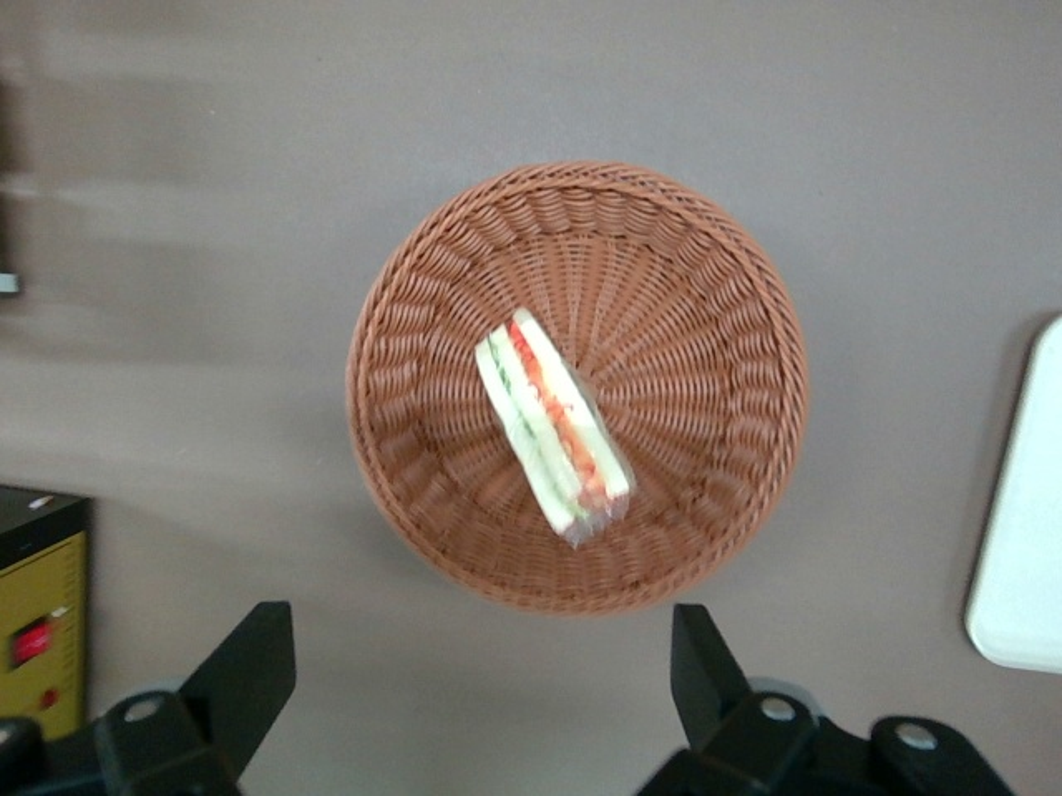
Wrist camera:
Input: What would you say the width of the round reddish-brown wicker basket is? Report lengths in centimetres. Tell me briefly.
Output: 29.3 centimetres wide.
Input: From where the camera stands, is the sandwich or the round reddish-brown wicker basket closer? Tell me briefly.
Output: That would be the sandwich.
